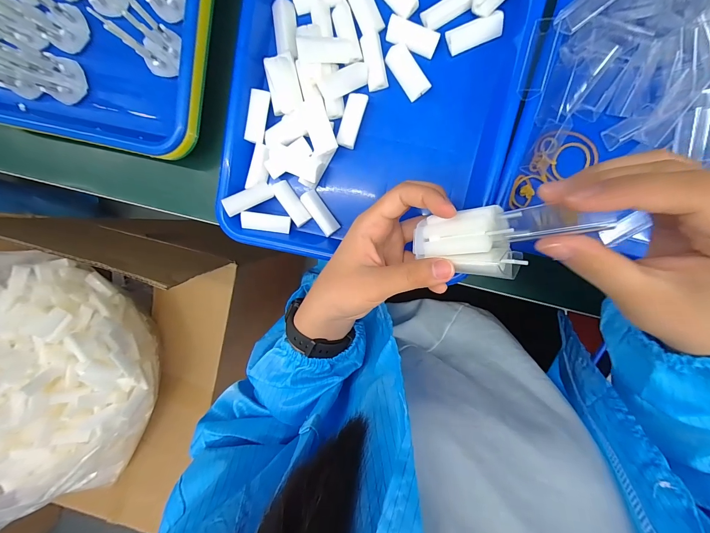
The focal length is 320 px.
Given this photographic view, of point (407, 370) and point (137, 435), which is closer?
point (407, 370)

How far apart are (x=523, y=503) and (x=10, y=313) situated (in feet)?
2.21

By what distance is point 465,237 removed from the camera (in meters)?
0.20

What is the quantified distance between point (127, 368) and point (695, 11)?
2.455ft

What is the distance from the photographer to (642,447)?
20.7 centimetres

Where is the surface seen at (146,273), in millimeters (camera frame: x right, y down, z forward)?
(-269, 9, 408)

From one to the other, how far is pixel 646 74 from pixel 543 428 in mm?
295

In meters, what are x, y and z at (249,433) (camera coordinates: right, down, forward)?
(-0.095, 0.152, 0.287)

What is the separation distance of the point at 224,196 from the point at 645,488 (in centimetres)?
37.2

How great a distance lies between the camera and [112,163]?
34.8cm

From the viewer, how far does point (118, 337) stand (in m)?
0.49

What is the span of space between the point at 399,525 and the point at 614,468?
0.518 ft

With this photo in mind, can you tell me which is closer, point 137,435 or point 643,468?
point 643,468

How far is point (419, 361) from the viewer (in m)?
0.32

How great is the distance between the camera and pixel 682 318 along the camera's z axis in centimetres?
15.6

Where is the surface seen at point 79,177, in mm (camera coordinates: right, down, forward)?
(-299, -96, 343)

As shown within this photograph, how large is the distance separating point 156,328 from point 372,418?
0.55 meters

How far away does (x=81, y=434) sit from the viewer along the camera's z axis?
490 mm

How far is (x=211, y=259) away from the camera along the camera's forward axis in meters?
0.52

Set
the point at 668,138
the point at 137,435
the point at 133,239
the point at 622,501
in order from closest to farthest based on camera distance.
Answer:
1. the point at 622,501
2. the point at 668,138
3. the point at 133,239
4. the point at 137,435

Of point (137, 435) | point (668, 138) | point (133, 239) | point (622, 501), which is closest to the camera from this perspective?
point (622, 501)

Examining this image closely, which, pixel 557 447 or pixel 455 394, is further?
pixel 455 394

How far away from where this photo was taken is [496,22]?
0.27m
